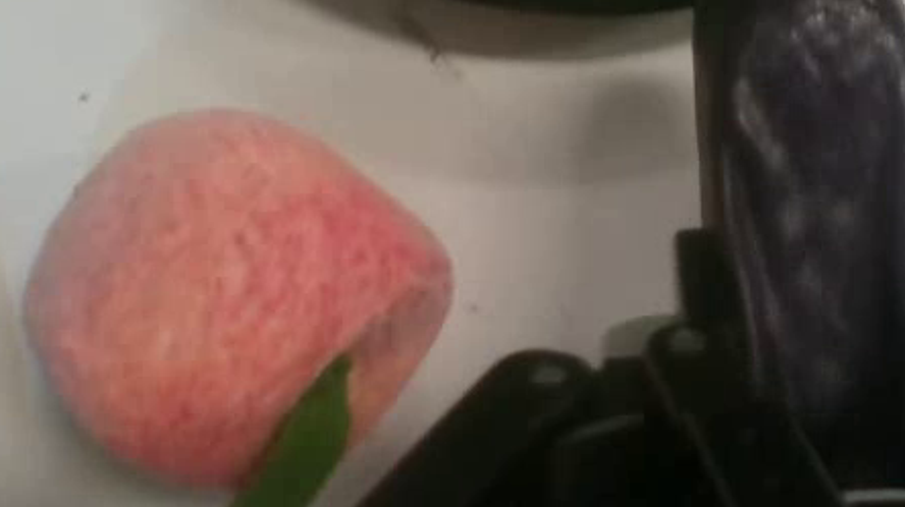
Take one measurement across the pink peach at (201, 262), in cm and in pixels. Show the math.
Real size ≈ 5.5 cm
Edge pixels: (112, 151), (302, 387)
Size in pixels = √((302 − 112)² + (387 − 151)²) = 303 px
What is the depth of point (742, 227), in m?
0.16
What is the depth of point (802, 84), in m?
0.17
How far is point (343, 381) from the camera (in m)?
0.21
